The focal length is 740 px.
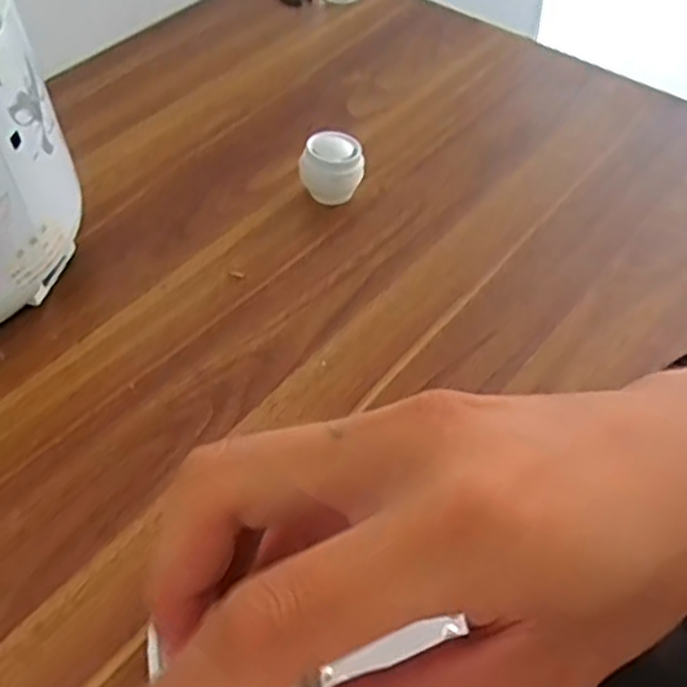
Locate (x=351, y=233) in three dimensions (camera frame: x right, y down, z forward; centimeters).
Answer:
(0.6, -7.7, 51.6)

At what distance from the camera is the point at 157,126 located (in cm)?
61.2

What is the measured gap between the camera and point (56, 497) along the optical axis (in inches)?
15.45

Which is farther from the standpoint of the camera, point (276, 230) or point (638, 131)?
point (638, 131)

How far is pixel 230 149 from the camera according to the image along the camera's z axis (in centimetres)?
59.2

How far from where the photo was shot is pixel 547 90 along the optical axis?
65.2 cm

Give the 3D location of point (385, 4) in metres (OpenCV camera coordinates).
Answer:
(0.043, -0.342, 0.742)

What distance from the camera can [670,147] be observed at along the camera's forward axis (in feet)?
1.933

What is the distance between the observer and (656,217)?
53.2 cm

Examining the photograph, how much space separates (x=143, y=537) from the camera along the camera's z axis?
382mm

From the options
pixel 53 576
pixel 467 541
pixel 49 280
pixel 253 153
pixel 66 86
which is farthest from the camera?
pixel 66 86

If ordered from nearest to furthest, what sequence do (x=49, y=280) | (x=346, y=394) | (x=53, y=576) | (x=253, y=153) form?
(x=53, y=576)
(x=346, y=394)
(x=49, y=280)
(x=253, y=153)

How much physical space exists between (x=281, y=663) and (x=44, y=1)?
0.948 metres

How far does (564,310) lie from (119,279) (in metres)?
0.295

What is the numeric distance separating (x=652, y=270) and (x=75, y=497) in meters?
0.391

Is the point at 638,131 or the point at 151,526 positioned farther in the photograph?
the point at 638,131

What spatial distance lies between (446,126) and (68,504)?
408mm

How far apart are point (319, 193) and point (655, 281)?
9.43 inches

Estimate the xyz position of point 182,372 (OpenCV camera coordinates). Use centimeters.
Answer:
(-9.7, 1.8, 44.2)

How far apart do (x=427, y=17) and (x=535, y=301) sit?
0.386 metres

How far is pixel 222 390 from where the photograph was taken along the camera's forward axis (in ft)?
1.409

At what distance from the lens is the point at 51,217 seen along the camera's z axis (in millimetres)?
448

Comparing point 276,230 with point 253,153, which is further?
point 253,153
